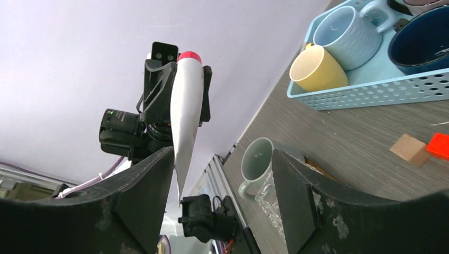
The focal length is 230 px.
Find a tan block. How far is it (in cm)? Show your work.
Pixel: (409, 147)
Endpoints: (405, 159), (417, 139)
Apparent span = √((417 − 405)² + (159 − 139)²) = 23 px
True span ≈ 3.0 cm
Depth = focal length × true span / apparent span = 230 × 3.0 / 23 = 30.0 cm
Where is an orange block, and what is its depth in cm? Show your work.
Pixel: (437, 147)
Endpoints: (437, 133), (437, 157)
Apparent span = 157 − 133 = 24 px
True span ≈ 3.0 cm
Depth = focal length × true span / apparent span = 230 × 3.0 / 24 = 28.8 cm
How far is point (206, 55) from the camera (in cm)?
69.4
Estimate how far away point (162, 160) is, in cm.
12.4
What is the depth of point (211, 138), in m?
0.816
